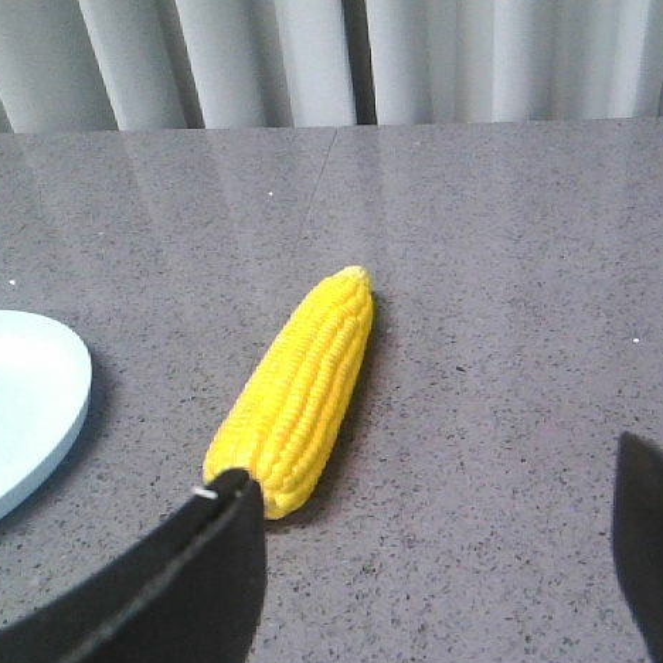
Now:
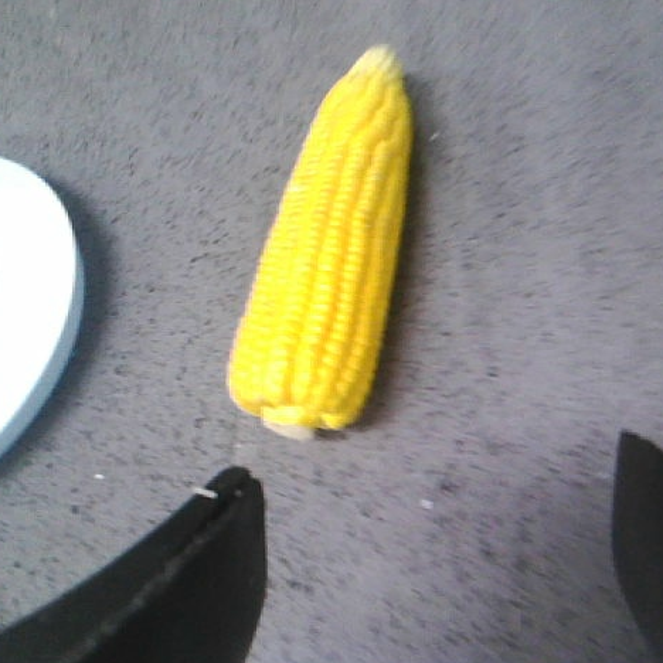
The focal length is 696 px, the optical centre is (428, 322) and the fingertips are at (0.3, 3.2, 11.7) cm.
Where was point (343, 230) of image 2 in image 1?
[315, 364]
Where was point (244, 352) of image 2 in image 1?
[222, 438]
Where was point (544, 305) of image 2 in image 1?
[461, 444]
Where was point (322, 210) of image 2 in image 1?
[301, 350]
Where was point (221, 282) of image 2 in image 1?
[203, 417]
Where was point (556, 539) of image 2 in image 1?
[454, 610]
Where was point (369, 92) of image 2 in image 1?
[345, 287]
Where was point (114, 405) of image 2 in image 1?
[90, 502]
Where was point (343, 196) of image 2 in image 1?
[318, 343]
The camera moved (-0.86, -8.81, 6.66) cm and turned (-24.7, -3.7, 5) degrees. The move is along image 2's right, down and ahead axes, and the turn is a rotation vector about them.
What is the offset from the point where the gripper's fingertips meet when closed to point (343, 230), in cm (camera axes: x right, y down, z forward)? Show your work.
Match in image 1: (315, 364)
Lens distortion: small
Without the rotation = (315, 364) rotated by (24.7, 3.7, -5) degrees = (346, 61)
Parallax in y = 61 − 230 = -169 px
Pixels from centre = 61 − 322 = -261 px
Depth = (focal length × move down − pixels from centre × move ahead) / parallax = (696 × (-8.81) − (-261) × 6.66) / (-169) = (-6131.76 − (-1738.26)) / (-169) = -4393.5 / (-169) = 26.0 cm
Right of the camera = (x − centre x) × depth / focal length = (343 − 428) × 26.0 / 696 = -3.2 cm
Down from the camera = (y − centre y) × depth / focal length = (230 − 322) × 26.0 / 696 = -3.4 cm
From the fingertips = (right, down, depth) − fingertips = (-3.2, -3.4, 26.0) − (0.3, 3.2, 11.7) = (-3.5, -6.6, 14.3) cm
Would the fingertips close on that exact spot? no
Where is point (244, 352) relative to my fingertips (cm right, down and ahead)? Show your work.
Match in image 1: (222, 438)
Lens distortion: small
Without the rotation = (222, 438) rotated by (24.7, 3.7, -5) degrees = (265, 149)
Parallax in y = 149 − 352 = -203 px
Pixels from centre = 149 − 322 = -173 px
Depth = (focal length × move down − pixels from centre × move ahead) / parallax = (696 × (-8.81) − (-173) × 6.66) / (-203) = (-6131.76 − (-1152.18)) / (-203) = -4979.58 / (-203) = 24.5 cm
Right of the camera = (x − centre x) × depth / focal length = (244 − 428) × 24.5 / 696 = -6.5 cm
Down from the camera = (y − centre y) × depth / focal length = (352 − 322) × 24.5 / 696 = 1.1 cm
From the fingertips = (right, down, depth) − fingertips = (-6.5, 1.1, 24.5) − (0.3, 3.2, 11.7) = (-6.8, -2.1, 12.8) cm
Would the fingertips close on that exact spot? no
